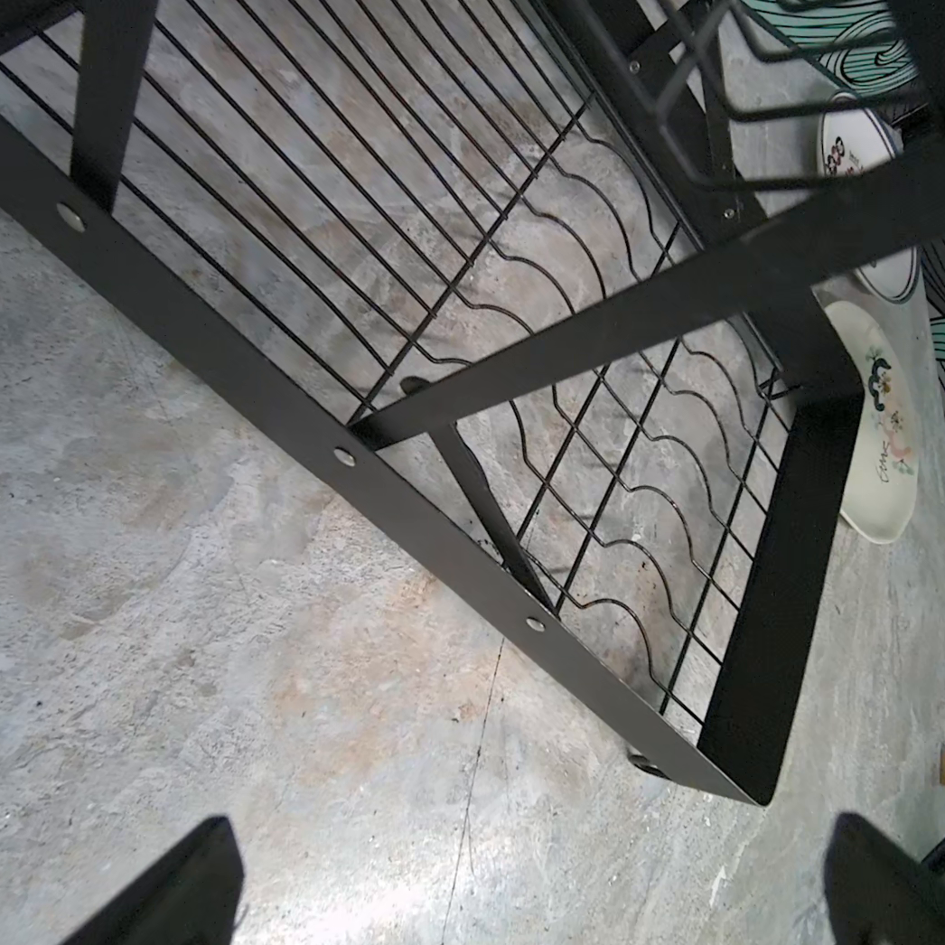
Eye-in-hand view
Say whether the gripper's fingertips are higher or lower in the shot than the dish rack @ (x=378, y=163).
In the shot, the gripper's fingertips appear lower than the dish rack @ (x=378, y=163).
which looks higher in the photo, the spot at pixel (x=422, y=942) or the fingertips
The fingertips are higher in the photo.
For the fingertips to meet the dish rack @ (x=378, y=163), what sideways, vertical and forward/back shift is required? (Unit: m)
Estimate: 0.07 m left, 0.09 m up and 0.26 m forward.
